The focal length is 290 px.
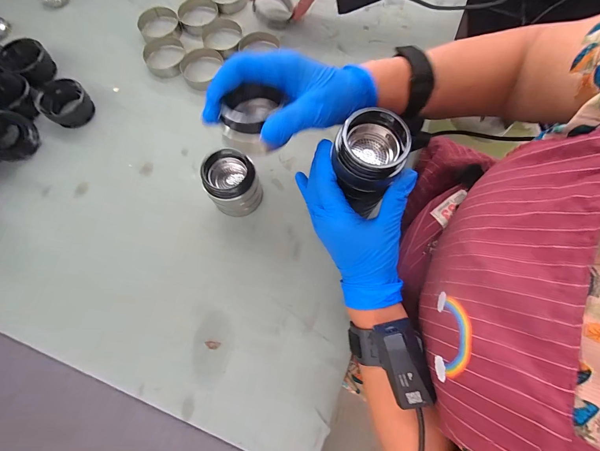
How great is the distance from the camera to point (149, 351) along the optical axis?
33.7cm

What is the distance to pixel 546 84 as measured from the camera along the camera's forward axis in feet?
0.94

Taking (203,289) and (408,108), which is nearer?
(408,108)

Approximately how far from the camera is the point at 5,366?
0.34 m

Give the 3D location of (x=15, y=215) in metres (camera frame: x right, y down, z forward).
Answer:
(-0.387, -0.013, 0.398)

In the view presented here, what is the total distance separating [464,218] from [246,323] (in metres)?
0.26

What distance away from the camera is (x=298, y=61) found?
25.8 cm

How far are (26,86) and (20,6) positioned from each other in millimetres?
210

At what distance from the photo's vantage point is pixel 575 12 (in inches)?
23.29

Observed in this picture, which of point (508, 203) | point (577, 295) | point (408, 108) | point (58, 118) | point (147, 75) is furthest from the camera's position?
point (147, 75)

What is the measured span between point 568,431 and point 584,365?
0.04 m

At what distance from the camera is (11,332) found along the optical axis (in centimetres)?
35.0

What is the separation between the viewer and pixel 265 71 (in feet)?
0.83

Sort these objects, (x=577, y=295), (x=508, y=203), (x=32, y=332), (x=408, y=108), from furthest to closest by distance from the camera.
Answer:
(x=32, y=332) > (x=408, y=108) > (x=508, y=203) > (x=577, y=295)

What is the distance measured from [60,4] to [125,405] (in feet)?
2.13

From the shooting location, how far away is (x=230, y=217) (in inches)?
15.31

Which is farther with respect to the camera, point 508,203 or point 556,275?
point 508,203

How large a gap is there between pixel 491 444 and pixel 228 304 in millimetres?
271

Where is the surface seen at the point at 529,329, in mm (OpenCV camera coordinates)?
(139, 63, 177)

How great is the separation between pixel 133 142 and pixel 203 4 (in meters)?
0.28

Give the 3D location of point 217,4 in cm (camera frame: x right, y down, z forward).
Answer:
(-14.0, -37.6, 49.9)

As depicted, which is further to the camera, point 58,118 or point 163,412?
point 58,118

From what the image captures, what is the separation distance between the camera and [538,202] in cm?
20.6
